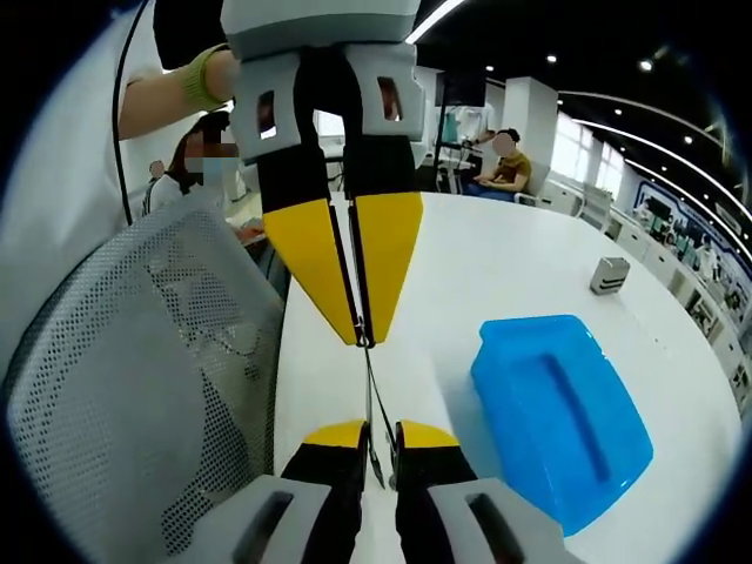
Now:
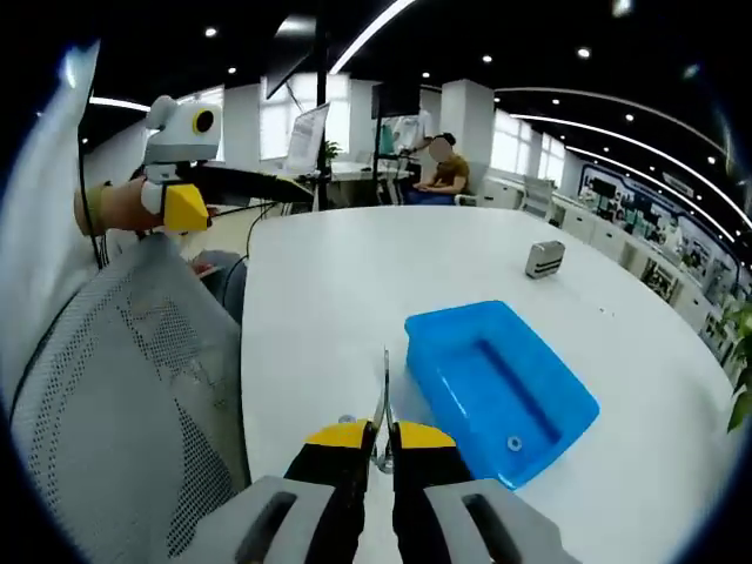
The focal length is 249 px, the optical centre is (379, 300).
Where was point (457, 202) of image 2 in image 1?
[517, 201]
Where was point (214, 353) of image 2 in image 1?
[251, 330]
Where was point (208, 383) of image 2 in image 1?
[239, 365]
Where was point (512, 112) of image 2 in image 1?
[575, 116]
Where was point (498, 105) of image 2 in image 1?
[561, 107]
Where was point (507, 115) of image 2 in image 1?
[569, 119]
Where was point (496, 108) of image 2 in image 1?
[559, 111]
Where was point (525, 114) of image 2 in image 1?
[587, 120]
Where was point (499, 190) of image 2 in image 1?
[558, 195]
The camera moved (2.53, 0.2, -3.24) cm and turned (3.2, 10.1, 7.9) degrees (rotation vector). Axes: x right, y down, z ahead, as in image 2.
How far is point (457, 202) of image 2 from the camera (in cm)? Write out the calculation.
Match in image 1: (517, 201)
Lens distortion: too large to triangulate
Estimated depth ≈ 184.6 cm
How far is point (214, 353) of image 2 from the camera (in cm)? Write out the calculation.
Match in image 1: (251, 330)
Lens distortion: too large to triangulate
Estimated depth ≈ 21.2 cm
